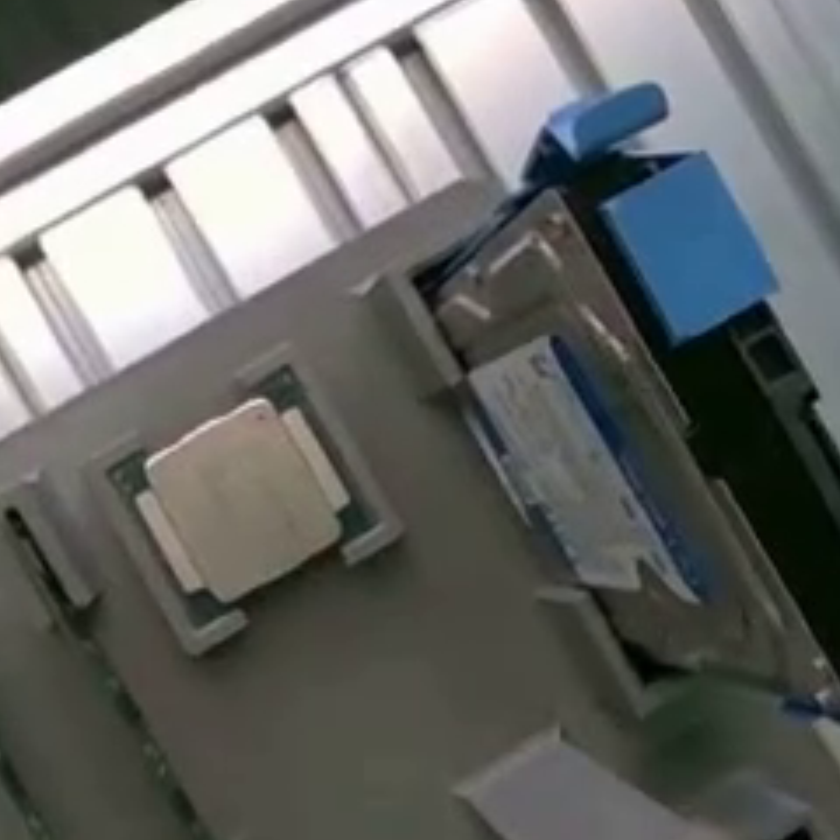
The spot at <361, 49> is 0.0cm above the tabletop.
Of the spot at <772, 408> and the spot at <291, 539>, the spot at <291, 539> is lower.
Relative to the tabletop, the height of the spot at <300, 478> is 2.3cm.
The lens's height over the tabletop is 38.0cm.
